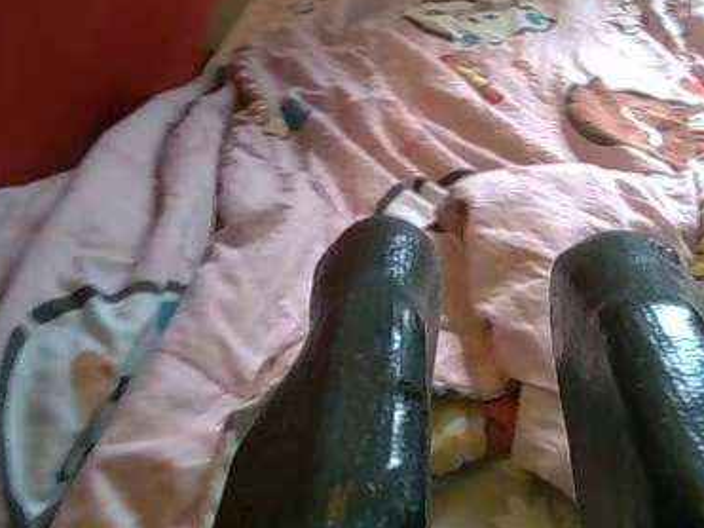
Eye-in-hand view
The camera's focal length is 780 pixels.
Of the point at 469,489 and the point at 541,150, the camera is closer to the point at 469,489.
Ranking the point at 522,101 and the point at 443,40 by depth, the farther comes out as the point at 443,40.
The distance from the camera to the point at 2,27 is 47 centimeters.
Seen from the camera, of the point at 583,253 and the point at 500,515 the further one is the point at 500,515.
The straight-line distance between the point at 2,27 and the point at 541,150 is 42 centimeters.
